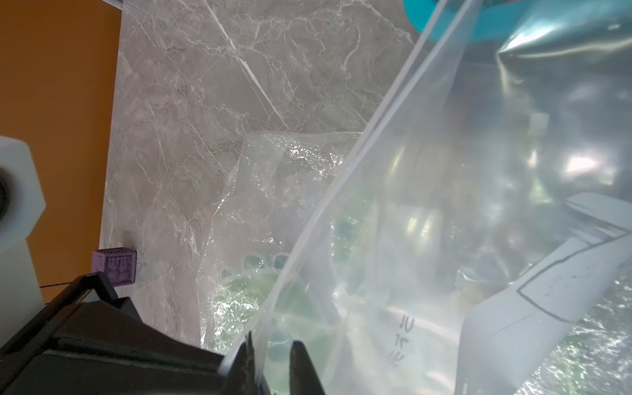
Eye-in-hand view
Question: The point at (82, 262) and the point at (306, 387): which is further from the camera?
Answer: I think the point at (82, 262).

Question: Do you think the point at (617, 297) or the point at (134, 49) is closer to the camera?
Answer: the point at (617, 297)

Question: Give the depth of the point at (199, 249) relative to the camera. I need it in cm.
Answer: Roughly 40.7 cm.

